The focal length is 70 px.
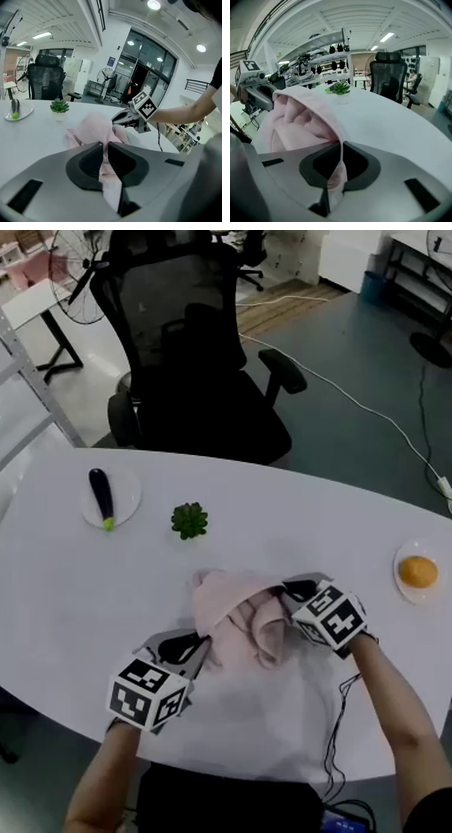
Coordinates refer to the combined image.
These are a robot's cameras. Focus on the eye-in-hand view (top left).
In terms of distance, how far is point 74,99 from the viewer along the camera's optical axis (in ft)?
7.20

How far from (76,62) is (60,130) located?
3349 mm

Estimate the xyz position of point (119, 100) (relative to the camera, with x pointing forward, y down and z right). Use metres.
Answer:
(3.578, -0.560, 0.492)

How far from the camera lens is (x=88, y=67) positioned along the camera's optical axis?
2.48m

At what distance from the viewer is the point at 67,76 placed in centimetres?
247.0

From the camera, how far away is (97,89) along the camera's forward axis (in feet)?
10.27

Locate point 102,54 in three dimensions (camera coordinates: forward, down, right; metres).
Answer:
(2.511, -2.664, -0.317)

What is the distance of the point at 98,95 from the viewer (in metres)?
3.21

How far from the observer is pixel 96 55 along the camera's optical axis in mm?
2513

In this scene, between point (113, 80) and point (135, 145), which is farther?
point (113, 80)

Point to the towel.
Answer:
(95, 125)

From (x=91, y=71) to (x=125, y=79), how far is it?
5.863 ft

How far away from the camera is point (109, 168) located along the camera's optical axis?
0.14 meters

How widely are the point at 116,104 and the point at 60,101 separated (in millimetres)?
3163

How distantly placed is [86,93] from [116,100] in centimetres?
162.5

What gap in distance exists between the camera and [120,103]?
3.48 meters

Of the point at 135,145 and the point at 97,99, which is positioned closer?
the point at 135,145
